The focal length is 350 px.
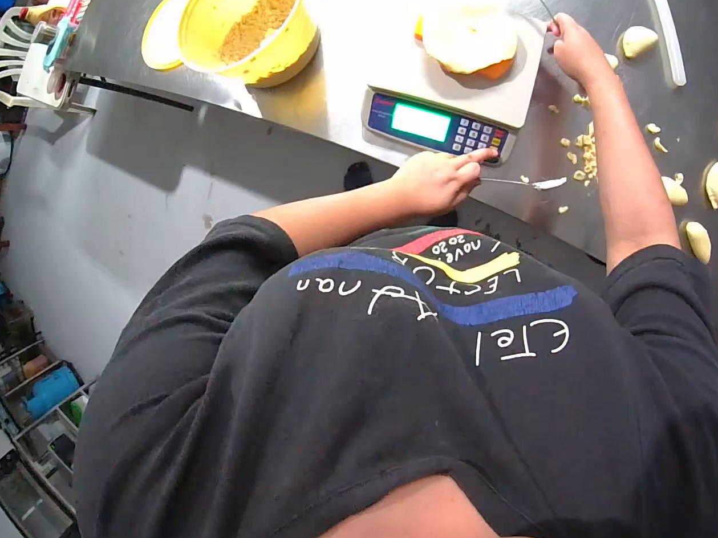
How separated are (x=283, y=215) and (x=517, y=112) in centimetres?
31.0

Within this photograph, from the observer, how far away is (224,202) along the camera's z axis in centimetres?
148.1

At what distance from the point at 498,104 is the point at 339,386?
0.393m

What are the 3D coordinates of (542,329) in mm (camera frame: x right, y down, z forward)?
(104, 36, 178)

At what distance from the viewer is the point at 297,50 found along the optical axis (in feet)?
1.374

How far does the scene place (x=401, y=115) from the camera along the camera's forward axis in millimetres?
437

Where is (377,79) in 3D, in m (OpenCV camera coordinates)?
(0.018, -0.253, 0.419)

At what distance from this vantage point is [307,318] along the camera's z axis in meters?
0.169

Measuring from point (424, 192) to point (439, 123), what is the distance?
0.106 metres

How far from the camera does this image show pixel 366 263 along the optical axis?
0.200 meters

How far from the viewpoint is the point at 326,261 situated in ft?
0.662

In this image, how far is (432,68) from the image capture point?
1.278 feet

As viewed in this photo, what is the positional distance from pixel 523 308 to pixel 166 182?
1769 mm

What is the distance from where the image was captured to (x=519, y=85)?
36.9cm

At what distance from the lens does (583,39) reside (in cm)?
29.1

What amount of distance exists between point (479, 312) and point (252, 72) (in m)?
0.415

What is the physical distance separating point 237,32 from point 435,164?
1.318 feet

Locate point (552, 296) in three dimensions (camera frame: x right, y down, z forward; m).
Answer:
(0.115, 0.017, 0.187)
